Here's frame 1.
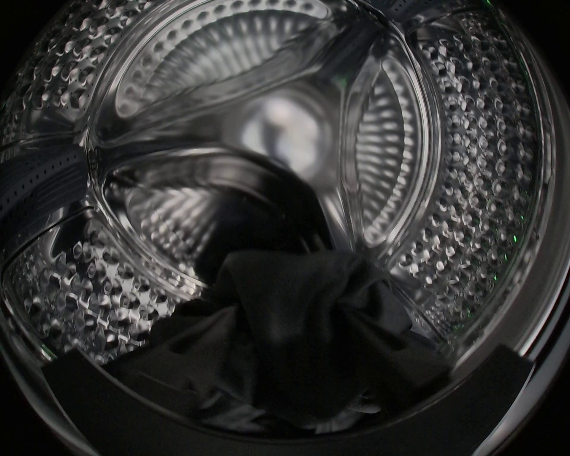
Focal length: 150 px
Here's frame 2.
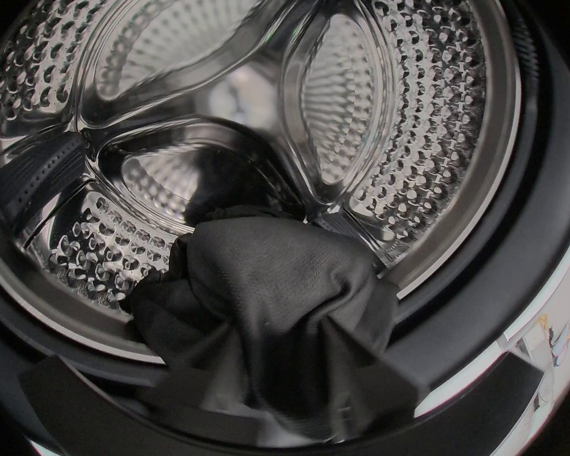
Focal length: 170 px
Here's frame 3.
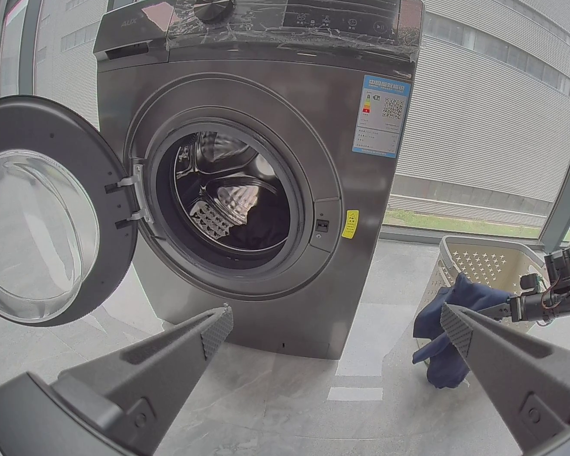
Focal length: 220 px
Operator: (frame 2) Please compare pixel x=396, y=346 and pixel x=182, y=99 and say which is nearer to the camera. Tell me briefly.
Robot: Weighing pixel x=396, y=346 against pixel x=182, y=99 for camera distance, the nearer is pixel x=396, y=346.
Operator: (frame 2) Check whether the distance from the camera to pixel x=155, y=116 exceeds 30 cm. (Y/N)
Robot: N.
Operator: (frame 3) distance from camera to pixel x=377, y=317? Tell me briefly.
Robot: From where the picture was taken, pixel x=377, y=317 is about 74.3 cm away.
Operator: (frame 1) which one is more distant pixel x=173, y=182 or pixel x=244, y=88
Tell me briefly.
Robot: Between pixel x=173, y=182 and pixel x=244, y=88, the greater distance from the camera belongs to pixel x=173, y=182.
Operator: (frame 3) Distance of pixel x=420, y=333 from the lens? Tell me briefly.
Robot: Pixel x=420, y=333 lies at roughly 52.5 cm from the camera.
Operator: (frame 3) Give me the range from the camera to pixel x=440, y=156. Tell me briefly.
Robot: The estimated depth of pixel x=440, y=156 from the camera is 93.0 cm.
